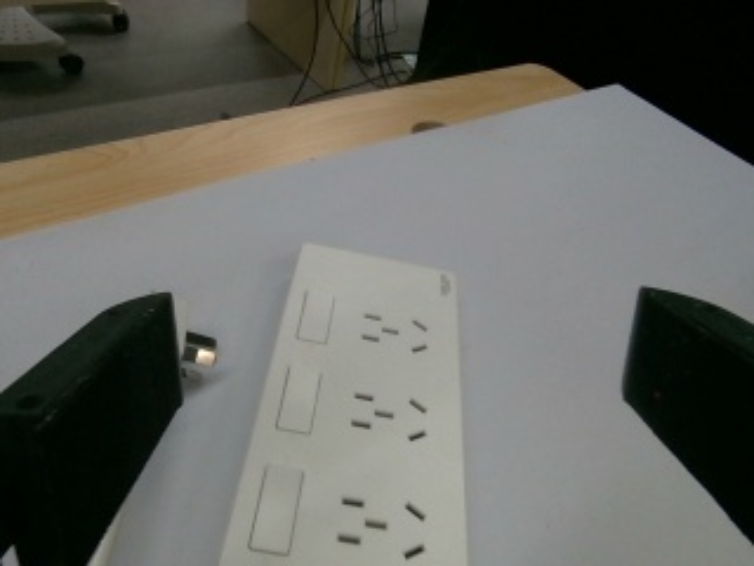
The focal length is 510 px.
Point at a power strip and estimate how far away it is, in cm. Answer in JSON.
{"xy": [349, 489], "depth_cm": 18.8}
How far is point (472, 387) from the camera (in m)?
0.26
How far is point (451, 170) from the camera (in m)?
0.39
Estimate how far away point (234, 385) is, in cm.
23.7
